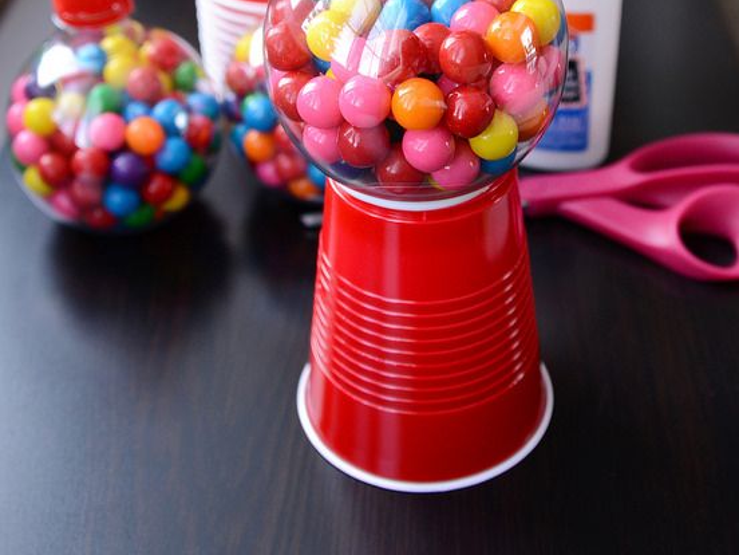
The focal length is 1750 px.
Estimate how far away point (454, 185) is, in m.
0.59
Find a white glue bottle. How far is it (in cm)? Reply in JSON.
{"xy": [583, 24], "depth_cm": 77.4}
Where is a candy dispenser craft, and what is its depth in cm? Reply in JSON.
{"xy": [421, 162], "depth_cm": 58.2}
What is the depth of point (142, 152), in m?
0.73
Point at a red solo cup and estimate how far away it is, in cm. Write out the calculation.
Pixel: (425, 342)
Endpoints: (422, 489), (425, 208)
Size in the image = sqrt((425 - 422)^2 + (489 - 208)^2) = 281 px
Actual size: about 10.1 cm
Depth = focal length * actual size / size in the image = 1750 * 10.1 / 281 = 62.9 cm
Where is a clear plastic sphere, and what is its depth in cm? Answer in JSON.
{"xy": [417, 46], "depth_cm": 57.9}
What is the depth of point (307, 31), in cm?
59.5
